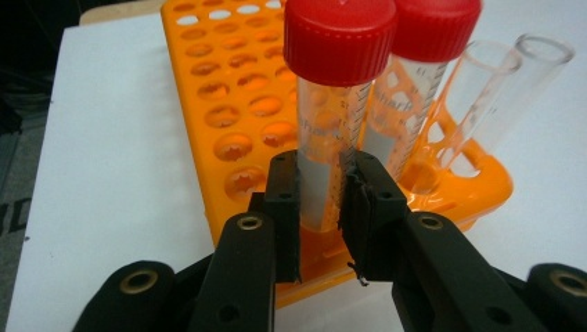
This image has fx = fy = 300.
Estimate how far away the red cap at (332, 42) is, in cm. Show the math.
True size ≈ 1.8 cm
Endpoints: (284, 42), (391, 42)
Size in the image = 391 − 284 = 107 px
Distance = focal length × true size ÷ size in the image = 300 × 1.8 ÷ 107 = 5.0 cm
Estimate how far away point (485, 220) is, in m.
0.167
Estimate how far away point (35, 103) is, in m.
1.238
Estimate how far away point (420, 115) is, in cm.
8.0
